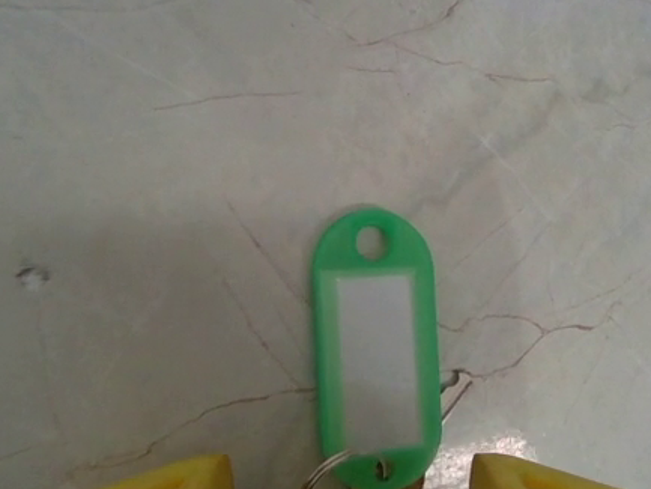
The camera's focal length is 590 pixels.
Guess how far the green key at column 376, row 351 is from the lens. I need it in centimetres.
10 centimetres
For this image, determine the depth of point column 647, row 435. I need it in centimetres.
12 centimetres
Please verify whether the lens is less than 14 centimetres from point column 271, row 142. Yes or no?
yes
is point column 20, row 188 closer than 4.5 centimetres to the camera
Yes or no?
no
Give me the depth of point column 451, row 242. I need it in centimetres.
11 centimetres
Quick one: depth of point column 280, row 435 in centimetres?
10 centimetres
